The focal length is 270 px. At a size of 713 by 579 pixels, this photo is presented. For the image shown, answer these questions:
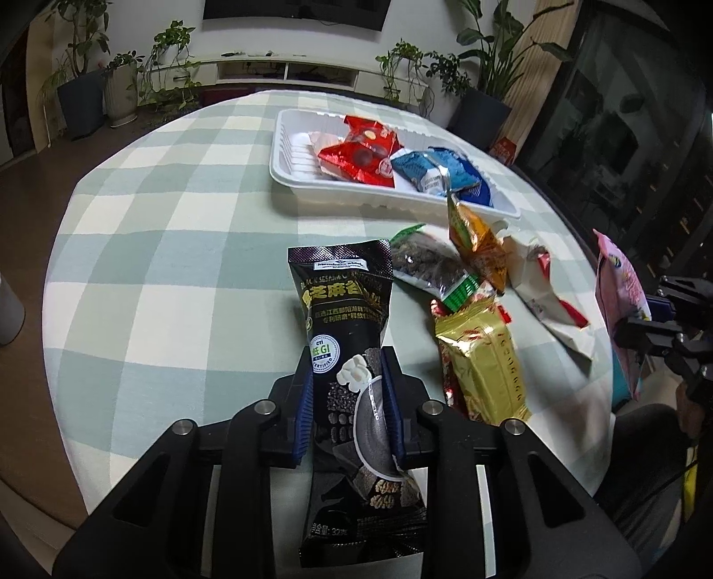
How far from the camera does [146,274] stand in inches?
5.91

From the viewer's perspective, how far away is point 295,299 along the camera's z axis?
0.167 m

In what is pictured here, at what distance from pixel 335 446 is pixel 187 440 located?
0.054 metres

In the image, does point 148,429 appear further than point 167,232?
No

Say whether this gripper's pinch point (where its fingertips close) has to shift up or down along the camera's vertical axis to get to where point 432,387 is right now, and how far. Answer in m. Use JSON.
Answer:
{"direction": "down", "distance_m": 0.025}

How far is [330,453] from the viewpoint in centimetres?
9.0

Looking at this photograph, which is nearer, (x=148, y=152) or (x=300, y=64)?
(x=148, y=152)

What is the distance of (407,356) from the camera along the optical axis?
159 mm

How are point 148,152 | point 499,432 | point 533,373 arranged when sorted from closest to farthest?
point 499,432
point 533,373
point 148,152

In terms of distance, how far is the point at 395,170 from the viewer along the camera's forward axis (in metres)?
0.307

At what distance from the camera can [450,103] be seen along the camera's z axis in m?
1.716

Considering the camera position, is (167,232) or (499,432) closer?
(499,432)

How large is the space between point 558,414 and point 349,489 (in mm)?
177

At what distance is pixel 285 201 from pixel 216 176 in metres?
0.081

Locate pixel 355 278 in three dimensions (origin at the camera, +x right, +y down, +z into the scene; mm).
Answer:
(4, -3, 131)

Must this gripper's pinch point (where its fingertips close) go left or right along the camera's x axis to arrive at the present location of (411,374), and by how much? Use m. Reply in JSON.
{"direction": "right", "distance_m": 0.037}

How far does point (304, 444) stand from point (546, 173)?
119.92 inches

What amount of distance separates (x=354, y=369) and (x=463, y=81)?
2331 mm

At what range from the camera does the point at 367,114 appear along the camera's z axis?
0.436 metres

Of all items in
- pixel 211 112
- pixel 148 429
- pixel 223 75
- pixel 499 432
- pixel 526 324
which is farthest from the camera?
pixel 223 75

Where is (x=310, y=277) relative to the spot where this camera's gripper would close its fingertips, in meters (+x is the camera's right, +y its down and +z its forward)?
(-0.018, -0.039, 0.001)

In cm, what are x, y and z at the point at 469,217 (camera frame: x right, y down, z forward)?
(7.1, -4.0, 14.8)

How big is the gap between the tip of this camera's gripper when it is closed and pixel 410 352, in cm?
5.0

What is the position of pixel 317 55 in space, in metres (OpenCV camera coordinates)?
(-0.238, -1.752, 1.546)

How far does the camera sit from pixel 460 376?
13.3 cm

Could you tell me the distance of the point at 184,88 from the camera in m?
1.239

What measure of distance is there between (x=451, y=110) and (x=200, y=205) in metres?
2.261
